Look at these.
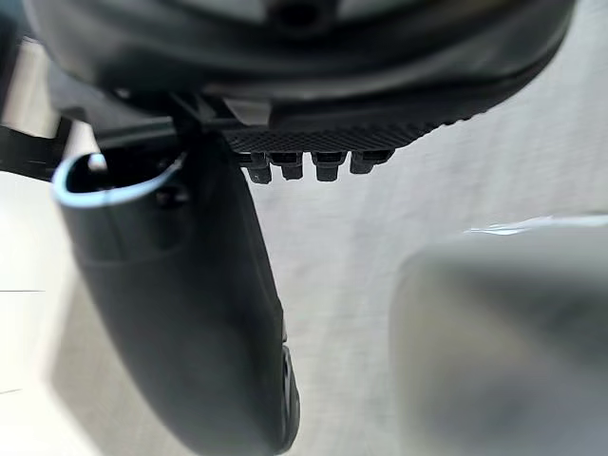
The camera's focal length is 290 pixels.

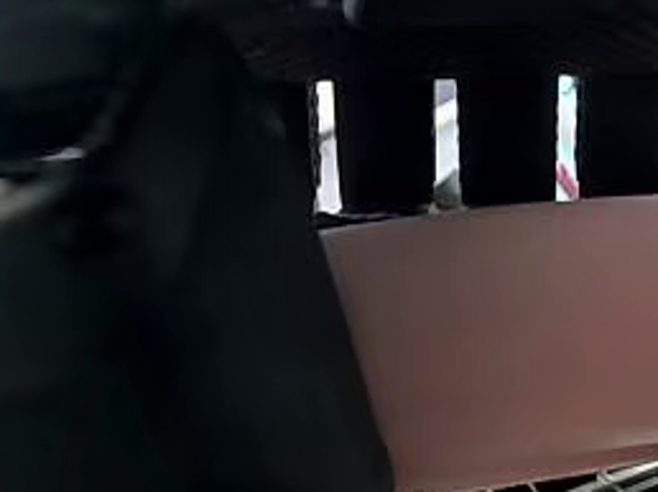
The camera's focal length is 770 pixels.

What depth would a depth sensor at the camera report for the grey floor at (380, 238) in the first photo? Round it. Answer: 65 centimeters or so.
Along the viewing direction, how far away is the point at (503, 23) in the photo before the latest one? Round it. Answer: 5 centimeters.
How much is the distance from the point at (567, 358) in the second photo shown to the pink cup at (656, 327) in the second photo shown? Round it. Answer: About 1 centimeter.
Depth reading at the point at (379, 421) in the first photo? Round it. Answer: Depth: 58 centimeters.
